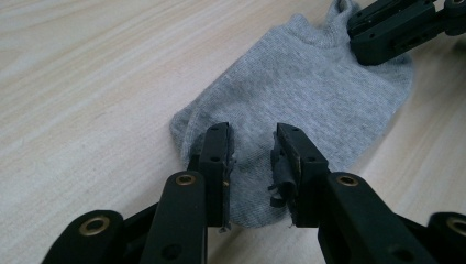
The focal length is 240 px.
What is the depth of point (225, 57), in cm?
14.8
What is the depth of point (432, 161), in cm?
13.9
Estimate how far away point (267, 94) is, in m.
0.122
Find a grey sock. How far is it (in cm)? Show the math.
Pixel: (298, 83)
Edges: (244, 55), (346, 168)
Apparent span = √((346 − 244)² + (168 − 55)²) = 152 px
Actual span ≈ 7.7 cm
Distance = focal length × actual span / apparent span = 240 × 7.7 / 152 = 12.2 cm
